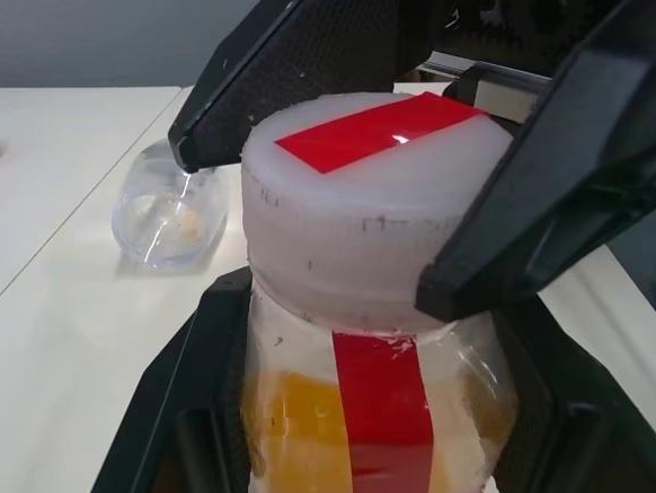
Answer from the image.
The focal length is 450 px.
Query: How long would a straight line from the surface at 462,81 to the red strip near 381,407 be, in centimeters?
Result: About 8.7 cm
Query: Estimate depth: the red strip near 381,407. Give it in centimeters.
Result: About 6.0 cm
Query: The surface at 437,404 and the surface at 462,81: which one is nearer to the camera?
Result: The surface at 437,404
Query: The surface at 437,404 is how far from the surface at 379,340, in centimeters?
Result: About 1.2 cm
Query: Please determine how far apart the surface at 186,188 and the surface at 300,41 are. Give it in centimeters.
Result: About 24.2 cm
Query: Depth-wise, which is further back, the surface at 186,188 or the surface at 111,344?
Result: The surface at 186,188
